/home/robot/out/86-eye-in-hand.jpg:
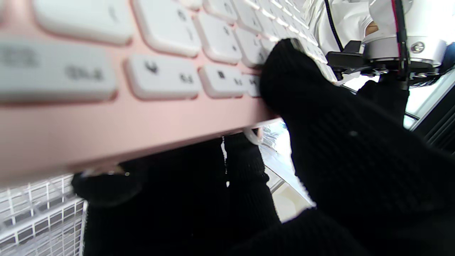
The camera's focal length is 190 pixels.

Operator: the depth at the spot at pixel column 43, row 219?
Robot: Roughly 19.9 centimetres
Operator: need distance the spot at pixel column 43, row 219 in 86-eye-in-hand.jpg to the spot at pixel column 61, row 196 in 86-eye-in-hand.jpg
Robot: Roughly 2.8 centimetres
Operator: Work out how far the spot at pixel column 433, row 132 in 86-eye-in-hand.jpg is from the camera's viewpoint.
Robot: Roughly 307.6 centimetres
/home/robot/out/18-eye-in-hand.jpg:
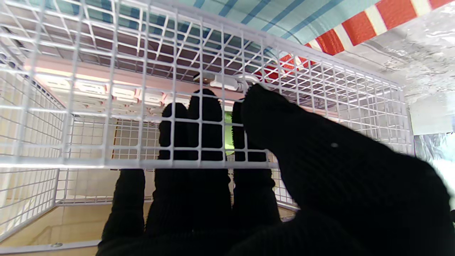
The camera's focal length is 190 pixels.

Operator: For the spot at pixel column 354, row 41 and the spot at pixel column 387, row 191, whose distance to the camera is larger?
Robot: The spot at pixel column 354, row 41
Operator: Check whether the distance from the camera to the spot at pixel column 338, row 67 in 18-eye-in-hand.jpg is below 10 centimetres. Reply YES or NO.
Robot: NO
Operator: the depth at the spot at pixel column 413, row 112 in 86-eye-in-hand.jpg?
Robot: Roughly 328.3 centimetres
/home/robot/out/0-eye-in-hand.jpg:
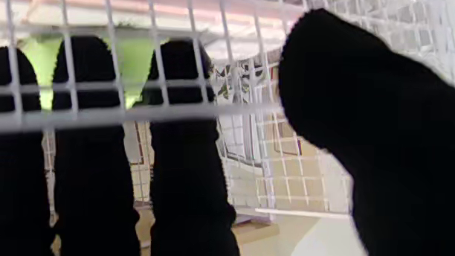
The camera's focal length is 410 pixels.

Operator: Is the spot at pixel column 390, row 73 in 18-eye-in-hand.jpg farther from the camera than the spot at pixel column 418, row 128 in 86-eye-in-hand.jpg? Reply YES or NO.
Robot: NO
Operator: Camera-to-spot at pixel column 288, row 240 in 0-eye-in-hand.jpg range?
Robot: Roughly 72.4 centimetres
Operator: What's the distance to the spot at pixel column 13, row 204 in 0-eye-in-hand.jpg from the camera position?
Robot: Roughly 9.9 centimetres
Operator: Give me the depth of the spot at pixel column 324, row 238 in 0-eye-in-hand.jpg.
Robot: Roughly 79.8 centimetres
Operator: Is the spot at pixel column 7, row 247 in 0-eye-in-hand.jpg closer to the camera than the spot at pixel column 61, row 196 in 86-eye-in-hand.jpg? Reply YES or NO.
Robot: YES
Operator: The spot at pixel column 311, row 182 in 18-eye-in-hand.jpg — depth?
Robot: Roughly 5.5 centimetres
